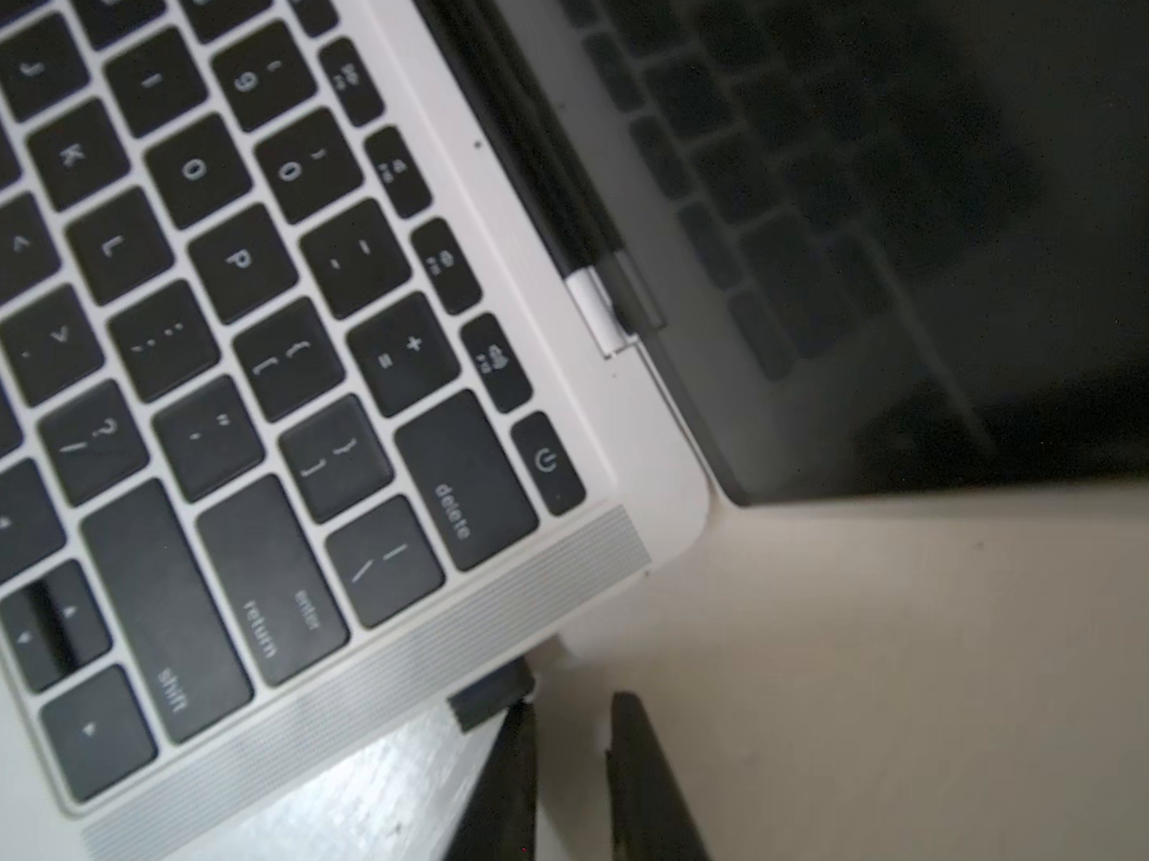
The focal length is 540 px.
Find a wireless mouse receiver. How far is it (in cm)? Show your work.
Pixel: (491, 692)
Edges: (455, 717), (532, 671)
Size in the image = sqrt((532 - 455)^2 + (717 - 671)^2) = 90 px
Physical size: about 1.5 cm
Depth = focal length * physical size / size in the image = 540 * 1.5 / 90 = 9.0 cm
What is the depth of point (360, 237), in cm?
9.6
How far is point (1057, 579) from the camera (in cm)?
10.0
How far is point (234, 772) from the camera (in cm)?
9.1
